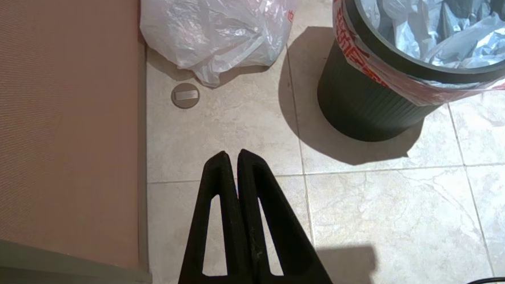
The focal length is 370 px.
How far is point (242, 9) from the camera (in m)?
0.700
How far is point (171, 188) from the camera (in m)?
0.707
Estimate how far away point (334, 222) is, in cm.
67.4
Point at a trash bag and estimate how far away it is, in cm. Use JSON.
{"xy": [216, 16], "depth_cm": 69.4}
